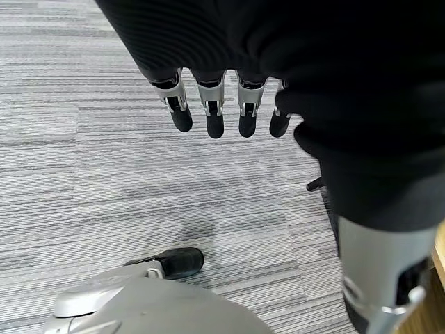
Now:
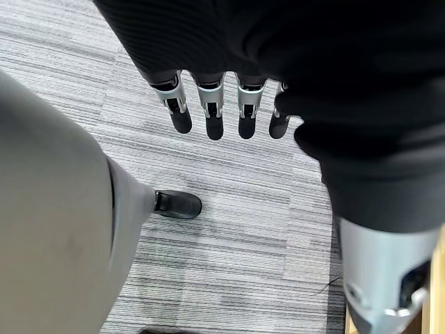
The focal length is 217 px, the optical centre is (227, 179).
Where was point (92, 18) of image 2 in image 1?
[42, 108]
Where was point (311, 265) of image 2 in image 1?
[327, 276]
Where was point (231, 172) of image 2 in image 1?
[221, 211]
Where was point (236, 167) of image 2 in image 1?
[224, 204]
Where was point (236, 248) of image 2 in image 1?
[251, 287]
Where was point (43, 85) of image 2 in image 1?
[6, 187]
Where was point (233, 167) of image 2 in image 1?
[222, 205]
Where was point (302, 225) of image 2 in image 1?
[305, 238]
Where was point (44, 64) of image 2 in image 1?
[2, 166]
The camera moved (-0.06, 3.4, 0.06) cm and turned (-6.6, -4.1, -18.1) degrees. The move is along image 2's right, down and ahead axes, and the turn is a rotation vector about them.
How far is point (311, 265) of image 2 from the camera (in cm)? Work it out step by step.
Same point in image 1: (327, 276)
Lens distortion: small
Corrected for the turn = (327, 276) rotated by (6.6, 4.1, 18.1) degrees = (309, 278)
Shift in y = 278 - 265 = 13 px
Pixels from centre = 278 - 179 = 99 px
Depth = (focal length × move down - pixels from centre × move ahead) / shift = (217 × 3.4 - 99 × 0.06) / 13 = (737.8 - 5.94) / 13 = 731.86 / 13 = 56.3 cm
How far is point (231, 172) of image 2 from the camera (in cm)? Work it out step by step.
Same point in image 1: (221, 211)
Lens distortion: small
Corrected for the turn = (221, 211) rotated by (6.6, 4.1, 18.1) degrees = (231, 185)
Shift in y = 185 - 172 = 13 px
Pixels from centre = 185 - 179 = 6 px
Depth = (focal length × move down - pixels from centre × move ahead) / shift = (217 × 3.4 - 6 × 0.06) / 13 = (737.8 - 0.36) / 13 = 737.44 / 13 = 56.7 cm
